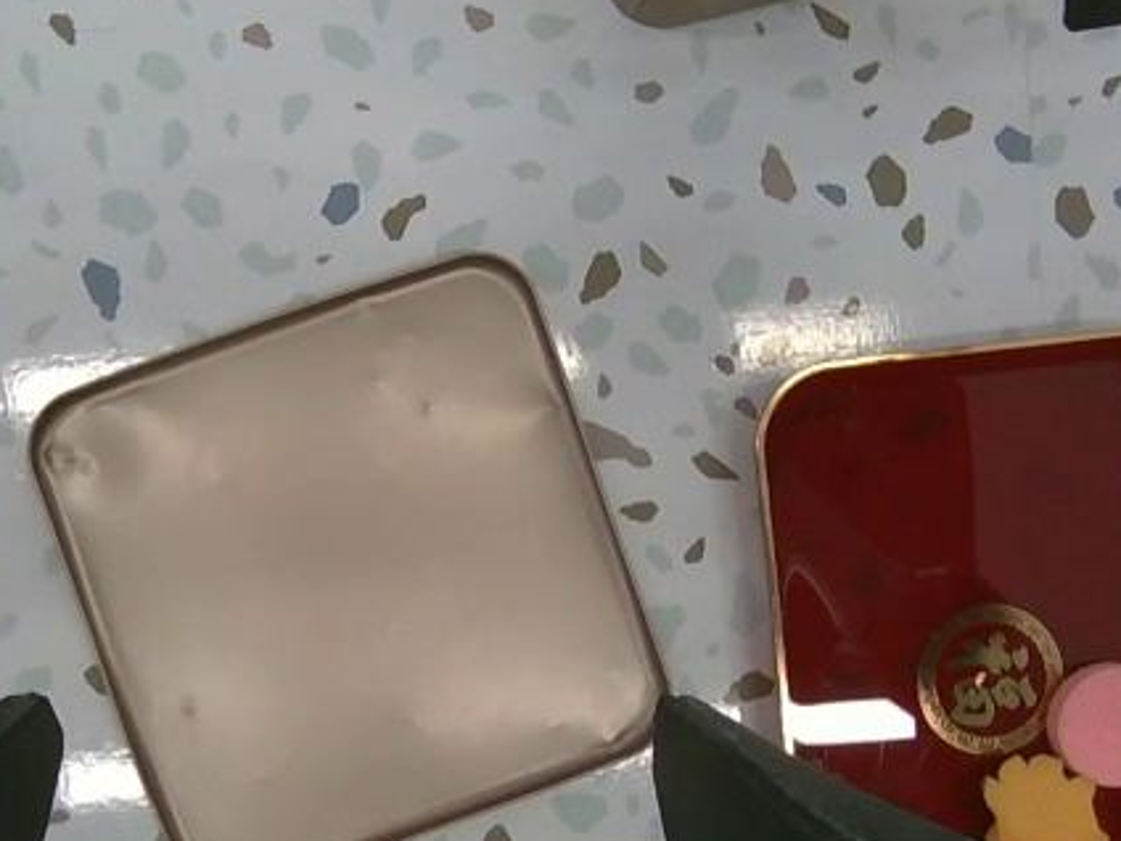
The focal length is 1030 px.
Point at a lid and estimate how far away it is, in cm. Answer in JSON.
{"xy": [347, 564], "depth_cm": 36.6}
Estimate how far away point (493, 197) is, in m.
0.365
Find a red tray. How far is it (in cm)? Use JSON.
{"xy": [1000, 511], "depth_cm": 37.4}
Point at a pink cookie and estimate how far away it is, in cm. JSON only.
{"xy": [1111, 710], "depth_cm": 36.9}
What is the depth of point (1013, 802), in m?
0.360
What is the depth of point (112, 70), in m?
0.359
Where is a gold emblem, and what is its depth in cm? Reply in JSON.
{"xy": [992, 657], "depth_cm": 37.4}
